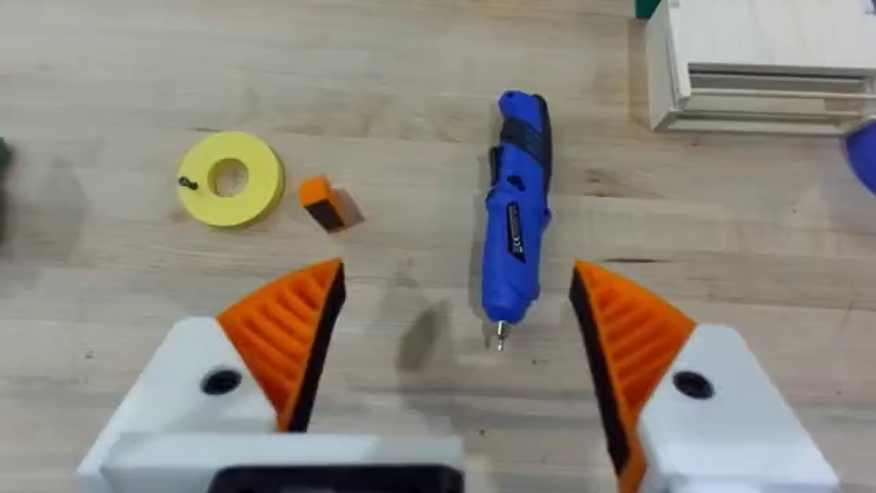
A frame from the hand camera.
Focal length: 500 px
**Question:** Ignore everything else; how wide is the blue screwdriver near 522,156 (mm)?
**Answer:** 51 millimeters

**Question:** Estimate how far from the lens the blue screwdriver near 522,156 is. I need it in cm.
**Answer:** 42.5 centimeters

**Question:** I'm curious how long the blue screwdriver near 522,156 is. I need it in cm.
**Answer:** 20.2 centimeters

